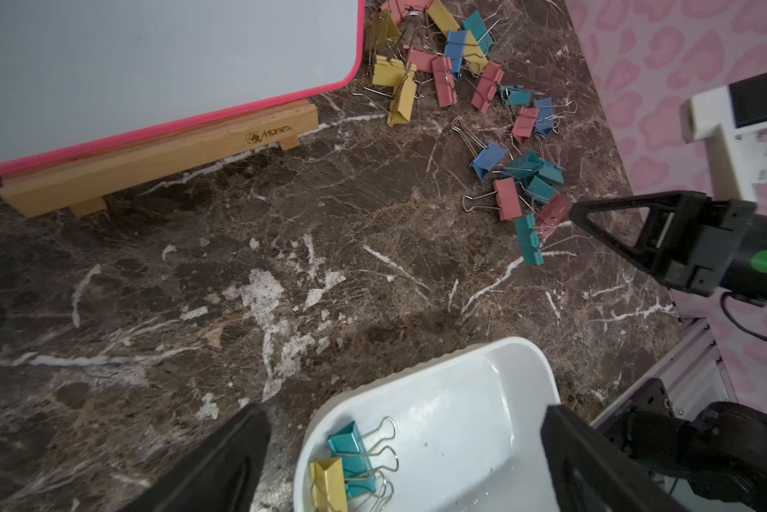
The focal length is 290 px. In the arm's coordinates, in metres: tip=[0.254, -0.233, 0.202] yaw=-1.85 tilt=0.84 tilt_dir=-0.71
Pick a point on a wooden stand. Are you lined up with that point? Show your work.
Wooden stand: at (75, 183)
Where the gripper would land if lowered straight down: (316, 371)
Gap right in the picture ≈ -0.157 m
Gap up in the picture ≈ 0.109 m
Picture right, in the arm's axes = (cos(yaw), sin(yaw)) = (cos(-1.85), sin(-1.85)) = (-0.276, -0.961)
Picture up, in the arm's axes = (-sin(yaw), cos(yaw)) = (0.961, -0.276)
Move = gap right · picture right + gap up · picture up = -0.157 · (-0.276, -0.961) + 0.109 · (0.961, -0.276) = (0.148, 0.121) m
Target = tip + move = (0.254, -0.233) + (0.148, 0.121) = (0.402, -0.112) m
Length of the move = √(0.148² + 0.121²) = 0.191 m
Lined up (within 0.02 m)? 0.191 ≥ 0.02, so no
